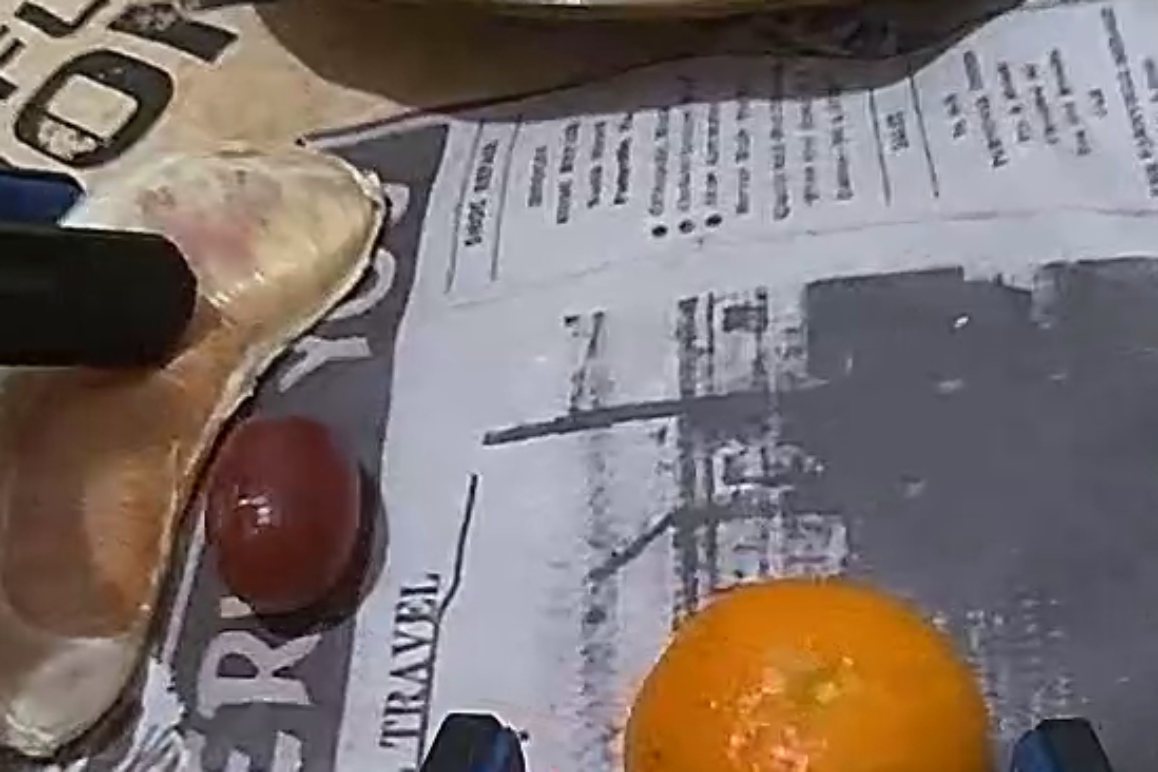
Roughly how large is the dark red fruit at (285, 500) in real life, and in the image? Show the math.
True span ≈ 2.4 cm
Opposite edges: (285, 416), (285, 612)
Span in pixels = 612 - 416 = 196 px
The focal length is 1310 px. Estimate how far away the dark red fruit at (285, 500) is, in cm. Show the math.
Depth = focal length · true span / span in pixels = 1310 · 2.4 / 196 = 16.0 cm
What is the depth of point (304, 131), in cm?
21.4
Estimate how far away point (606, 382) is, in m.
0.174
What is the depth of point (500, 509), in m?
0.165
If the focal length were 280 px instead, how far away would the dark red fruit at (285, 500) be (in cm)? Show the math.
Depth = focal length · true span / span in pixels = 280 · 2.4 / 196 = 3.4 cm
